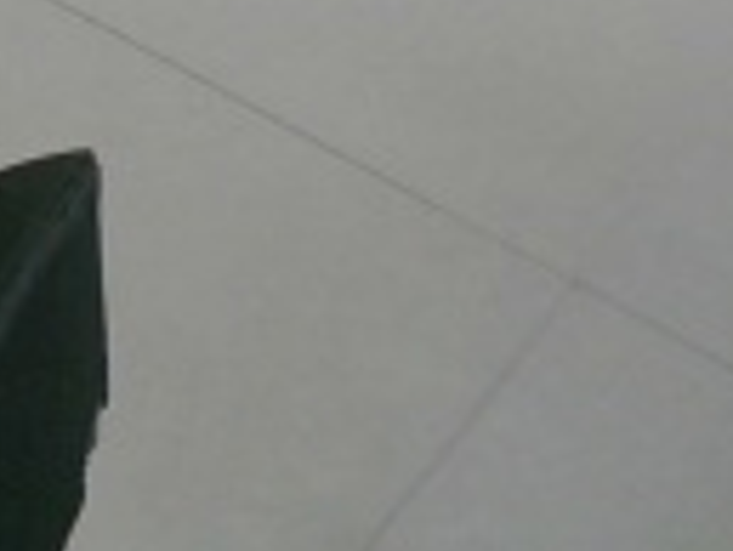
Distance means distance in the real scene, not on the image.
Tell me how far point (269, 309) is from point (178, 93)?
50mm

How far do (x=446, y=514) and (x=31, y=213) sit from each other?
0.317 feet

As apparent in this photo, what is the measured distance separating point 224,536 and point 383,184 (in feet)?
0.210

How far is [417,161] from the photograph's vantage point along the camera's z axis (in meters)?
0.207

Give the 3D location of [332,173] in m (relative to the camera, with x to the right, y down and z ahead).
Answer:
(-0.006, -0.017, 0.207)

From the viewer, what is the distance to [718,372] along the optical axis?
0.180 m

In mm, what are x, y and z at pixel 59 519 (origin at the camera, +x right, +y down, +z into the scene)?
(-23, 18, 91)

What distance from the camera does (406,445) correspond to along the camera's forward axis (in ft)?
0.586

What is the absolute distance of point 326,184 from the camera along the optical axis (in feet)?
0.676

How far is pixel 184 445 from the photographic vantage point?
18.2cm

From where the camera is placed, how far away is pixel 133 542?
0.574 ft

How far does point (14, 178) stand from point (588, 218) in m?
0.119

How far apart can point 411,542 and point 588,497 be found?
2.5 centimetres

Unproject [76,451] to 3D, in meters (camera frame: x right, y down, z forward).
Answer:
(-0.022, 0.013, 0.096)

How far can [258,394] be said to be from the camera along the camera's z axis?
18.6 cm

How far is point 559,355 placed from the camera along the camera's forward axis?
0.605 ft

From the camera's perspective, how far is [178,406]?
0.186m
